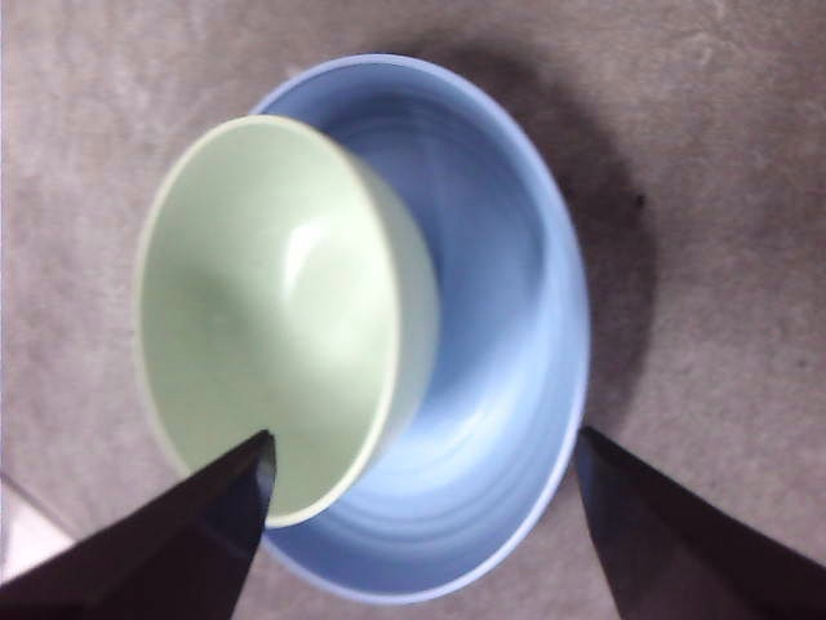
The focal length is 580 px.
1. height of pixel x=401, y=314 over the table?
It's 58mm up.
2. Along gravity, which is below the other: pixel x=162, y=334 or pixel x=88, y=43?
Pixel x=88, y=43 is lower.
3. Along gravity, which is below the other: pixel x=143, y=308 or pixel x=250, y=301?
Pixel x=250, y=301 is lower.
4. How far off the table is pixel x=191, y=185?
It's 52mm up.
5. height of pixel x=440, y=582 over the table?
Its height is 27mm.
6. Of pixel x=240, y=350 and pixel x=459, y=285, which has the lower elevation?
Pixel x=459, y=285 is lower.
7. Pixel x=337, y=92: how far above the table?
Its height is 18mm.
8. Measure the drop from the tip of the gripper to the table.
The drop is 88mm.
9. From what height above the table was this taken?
It's 189mm up.
